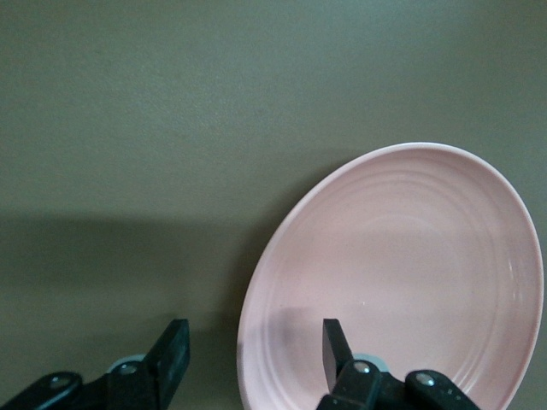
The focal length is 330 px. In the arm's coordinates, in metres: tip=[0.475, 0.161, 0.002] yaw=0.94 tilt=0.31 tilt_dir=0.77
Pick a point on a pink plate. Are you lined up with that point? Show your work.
Pink plate: pixel (411, 247)
Spot straight below the gripper: (255, 333)
Offset right in the image ≈ 0.102 m
Offset up in the image ≈ 0.032 m
Image right, in the arm's axes = (cos(yaw), sin(yaw)) = (cos(0.94), sin(0.94)) = (0.590, 0.808)
Image up, in the arm's axes = (-sin(yaw), cos(yaw)) = (-0.808, 0.590)
Move = offset right × image right + offset up × image up = 0.102 × (0.590, 0.808) + 0.032 × (-0.808, 0.590) = (0.034, 0.101) m
Target = tip + move = (0.475, 0.161) + (0.034, 0.101) = (0.509, 0.262) m
Distance to move = √(0.034² + 0.101²) = 0.107 m
Lined up (within 0.02 m)? 0.107 ≥ 0.02, so no
